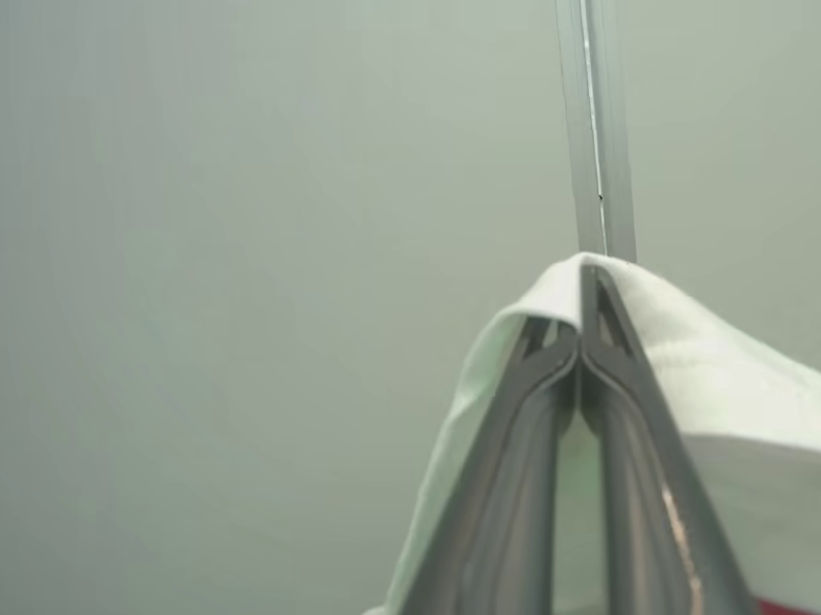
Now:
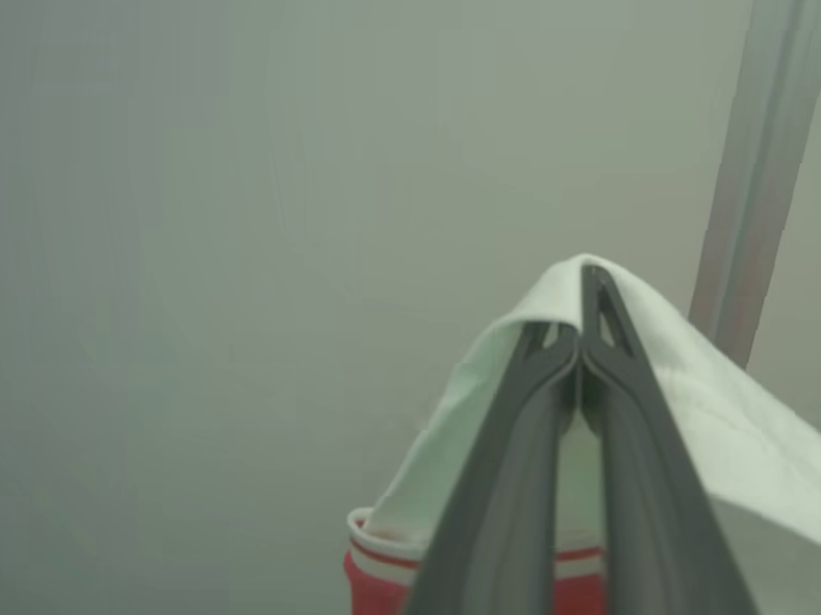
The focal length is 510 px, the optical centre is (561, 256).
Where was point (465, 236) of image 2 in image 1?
[410, 397]
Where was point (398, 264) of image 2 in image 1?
[367, 431]
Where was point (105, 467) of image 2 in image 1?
out of view
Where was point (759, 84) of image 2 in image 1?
[573, 245]
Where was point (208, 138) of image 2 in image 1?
[222, 381]
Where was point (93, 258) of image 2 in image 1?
[146, 490]
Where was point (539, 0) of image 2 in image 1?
[421, 237]
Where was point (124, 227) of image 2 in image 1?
[168, 460]
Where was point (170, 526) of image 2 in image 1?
out of view
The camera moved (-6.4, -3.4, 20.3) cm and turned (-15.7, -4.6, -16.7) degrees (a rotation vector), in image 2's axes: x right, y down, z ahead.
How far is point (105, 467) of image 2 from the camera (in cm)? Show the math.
In image 1: out of view, so can't triangulate
Depth by eye ~ 42.6 cm
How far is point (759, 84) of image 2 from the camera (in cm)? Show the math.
In image 1: (573, 245)
Lens distortion: small
Without the rotation = (573, 245) rotated by (15.7, 4.6, 16.7) degrees = (639, 113)
Parallax in x = 639 - 759 = -120 px
Pixels from centre = 639 - 561 = 78 px
Depth = (focal length * move right - pixels from centre * move ahead) / parallax = (510 * (-6.4) - 78 * 20.3) / (-120) = (-3264 - 1583.4) / (-120) = -4847.4 / (-120) = 40.4 cm
